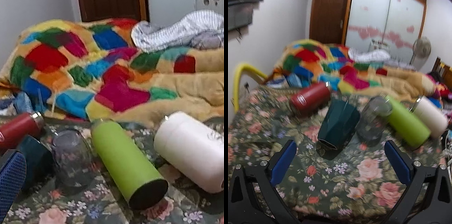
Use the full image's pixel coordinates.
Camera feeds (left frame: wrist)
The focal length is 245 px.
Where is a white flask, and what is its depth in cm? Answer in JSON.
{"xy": [194, 155], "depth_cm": 32.7}
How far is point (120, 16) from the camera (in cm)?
291.9
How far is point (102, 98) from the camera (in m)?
0.73
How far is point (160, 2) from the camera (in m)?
2.15
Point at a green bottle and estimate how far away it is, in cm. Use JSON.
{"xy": [127, 165], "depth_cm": 34.3}
